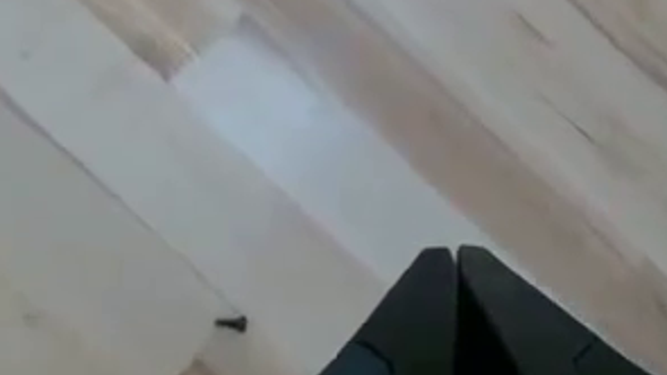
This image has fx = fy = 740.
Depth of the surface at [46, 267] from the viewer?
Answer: Around 0.264 metres.
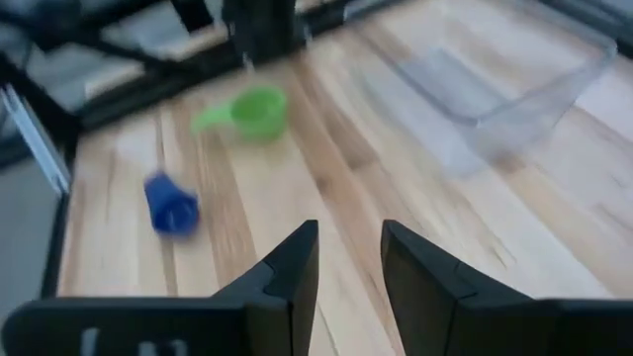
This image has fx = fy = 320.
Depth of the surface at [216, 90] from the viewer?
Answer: Around 0.526 metres.
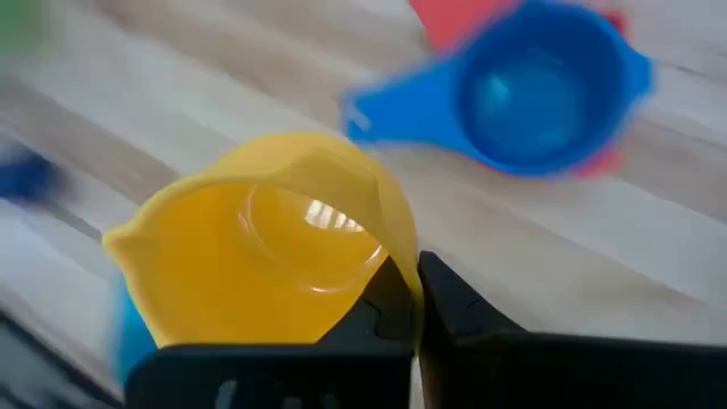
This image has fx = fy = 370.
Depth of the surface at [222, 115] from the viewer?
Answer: Around 0.305 metres.
